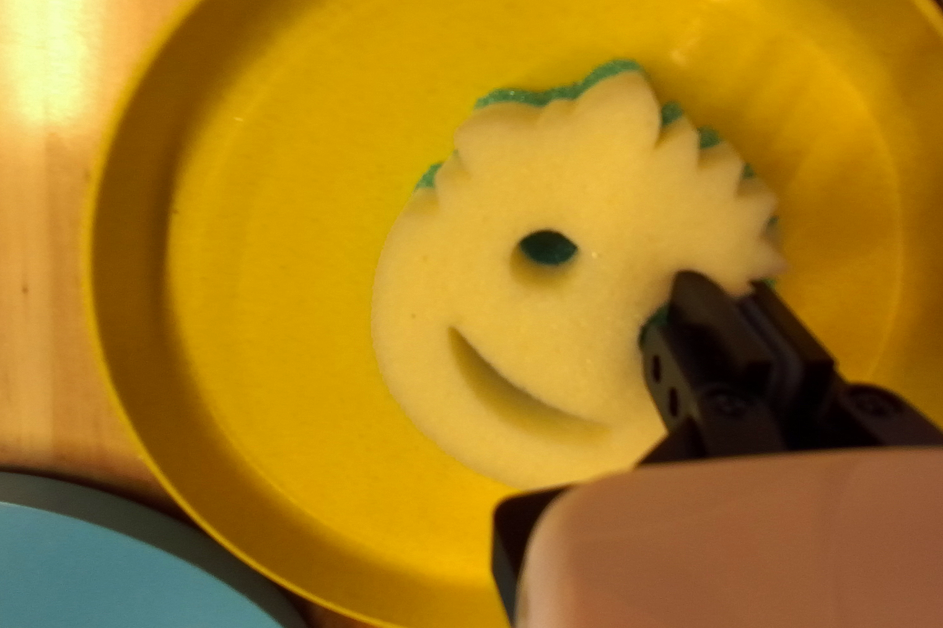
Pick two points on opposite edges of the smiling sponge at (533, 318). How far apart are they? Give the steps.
Physical size ≈ 9.7 cm
Edges: (441, 448), (681, 111)
Size in pixels = √((681 − 441)² + (448 − 111)²) = 414 px
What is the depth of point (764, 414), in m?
0.109
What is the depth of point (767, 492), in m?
0.074
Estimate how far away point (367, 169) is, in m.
0.179
